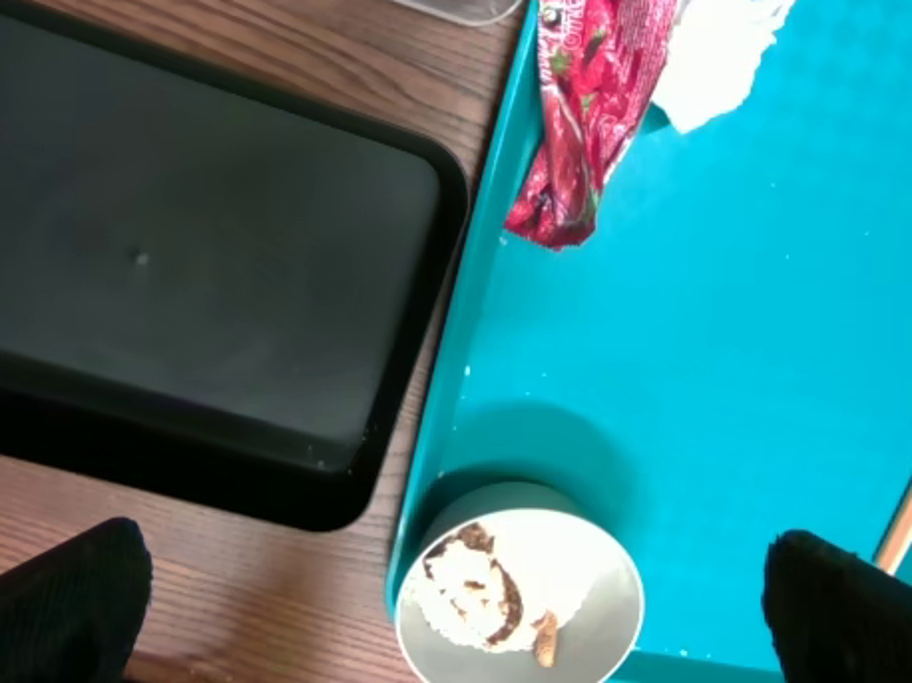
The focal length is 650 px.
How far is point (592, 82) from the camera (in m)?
0.263
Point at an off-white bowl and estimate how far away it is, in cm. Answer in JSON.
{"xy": [518, 504], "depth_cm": 31.3}
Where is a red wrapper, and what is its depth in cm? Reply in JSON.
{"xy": [606, 6], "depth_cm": 25.4}
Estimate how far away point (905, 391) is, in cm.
34.3
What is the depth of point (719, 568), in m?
0.370
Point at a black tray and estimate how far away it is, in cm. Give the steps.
Pixel: (142, 243)
Opposite edges: (51, 464), (155, 48)
Size in pixels = sqrt((155 - 51)**2 + (464 - 48)**2) = 429 px
True size ~ 19.4 cm
Depth = focal length * true size / size in pixels = 650 * 19.4 / 429 = 29.4 cm
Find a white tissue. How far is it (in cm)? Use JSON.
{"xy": [729, 22], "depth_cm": 25.2}
